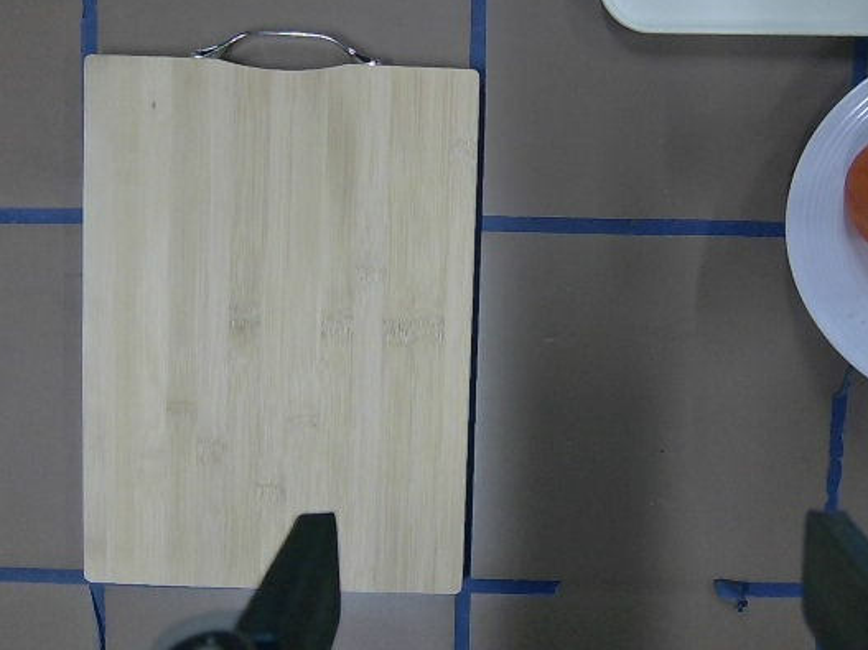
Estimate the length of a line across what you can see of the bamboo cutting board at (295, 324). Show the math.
Real size ≈ 23.7 cm
Edges: (85, 318), (470, 330)
Apparent size = √((470 - 85)² + (330 - 318)²) = 385 px
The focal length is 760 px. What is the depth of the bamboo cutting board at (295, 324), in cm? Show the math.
Depth = focal length × real size / apparent size = 760 × 23.7 / 385 = 46.8 cm
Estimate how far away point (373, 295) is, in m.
0.47
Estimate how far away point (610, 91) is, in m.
0.48
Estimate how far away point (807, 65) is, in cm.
48.0
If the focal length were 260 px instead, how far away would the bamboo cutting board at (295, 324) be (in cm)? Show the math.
Depth = focal length × real size / apparent size = 260 × 23.7 / 385 = 16.0 cm
